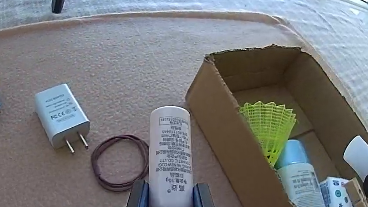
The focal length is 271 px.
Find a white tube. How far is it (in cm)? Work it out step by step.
Position in the image: (170, 159)
Opposite edges: (148, 184), (194, 183)
Span in the image = √((194 - 148)² + (184 - 183)²) = 46 px
Physical span ≈ 2.0 cm
Distance = focal length · physical span / span in the image = 271 · 2.0 / 46 = 11.8 cm
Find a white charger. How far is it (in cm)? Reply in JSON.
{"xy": [62, 115], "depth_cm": 21.0}
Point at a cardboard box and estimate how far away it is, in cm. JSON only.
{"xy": [215, 108], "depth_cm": 23.9}
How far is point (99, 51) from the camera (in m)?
0.295
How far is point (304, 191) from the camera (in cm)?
22.4
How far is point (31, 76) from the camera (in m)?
0.249
